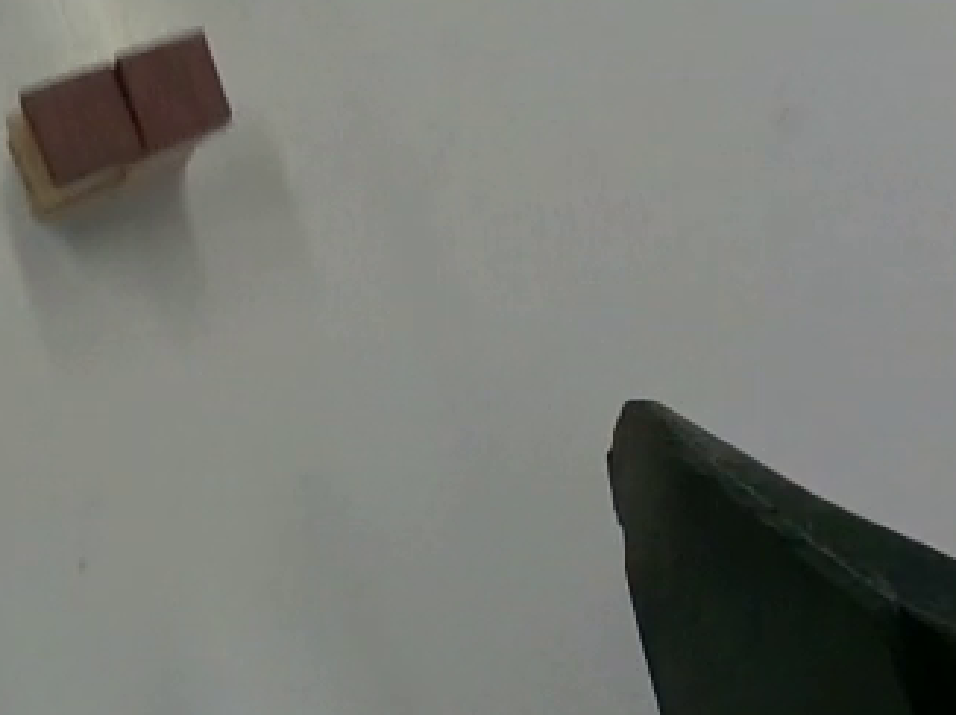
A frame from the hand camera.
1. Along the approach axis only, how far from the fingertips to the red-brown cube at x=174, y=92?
~19.3 cm
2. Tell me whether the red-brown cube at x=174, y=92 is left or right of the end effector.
left
